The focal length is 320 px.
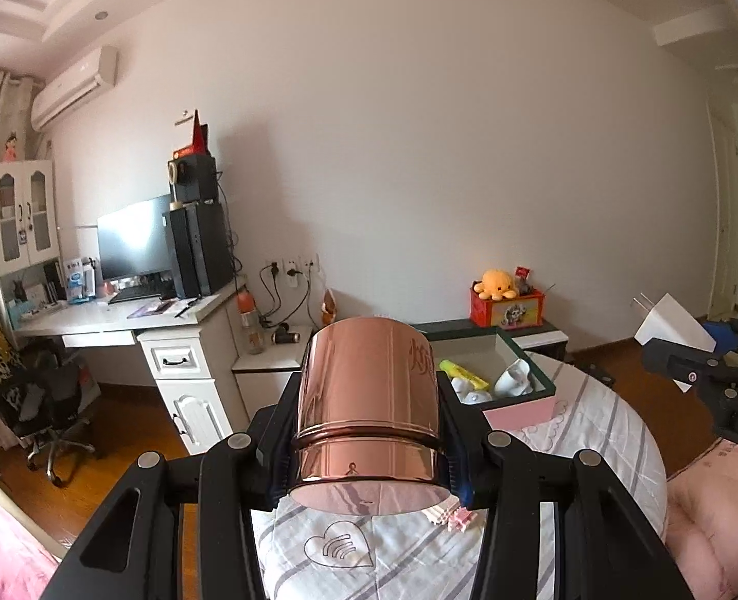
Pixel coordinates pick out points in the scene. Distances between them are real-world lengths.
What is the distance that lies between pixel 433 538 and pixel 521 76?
1852mm

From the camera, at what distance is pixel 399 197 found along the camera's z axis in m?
1.381

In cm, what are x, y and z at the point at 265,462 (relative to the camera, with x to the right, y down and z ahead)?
(-2.5, 4.0, 6.9)

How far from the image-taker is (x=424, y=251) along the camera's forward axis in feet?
4.773

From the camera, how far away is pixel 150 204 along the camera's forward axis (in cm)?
117.3

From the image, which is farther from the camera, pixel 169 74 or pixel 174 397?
pixel 169 74

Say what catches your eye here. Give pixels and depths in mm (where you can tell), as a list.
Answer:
- yellow marker (463,374)
- pink box (523,412): 373 mm
- copper cup (368,412): 76 mm

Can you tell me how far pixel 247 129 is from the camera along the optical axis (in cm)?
125.7

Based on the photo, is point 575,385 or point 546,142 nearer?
point 575,385

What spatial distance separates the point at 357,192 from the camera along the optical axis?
1.368 metres

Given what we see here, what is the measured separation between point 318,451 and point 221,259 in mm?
1347

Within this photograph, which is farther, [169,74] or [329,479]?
[169,74]

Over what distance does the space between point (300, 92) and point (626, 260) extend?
6.854 ft

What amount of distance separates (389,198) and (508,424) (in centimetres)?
118.7

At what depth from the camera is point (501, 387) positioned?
1.416 feet

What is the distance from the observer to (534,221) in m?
1.430

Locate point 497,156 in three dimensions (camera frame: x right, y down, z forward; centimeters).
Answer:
(62.7, -69.3, 133.7)

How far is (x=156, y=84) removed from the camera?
3.708 ft
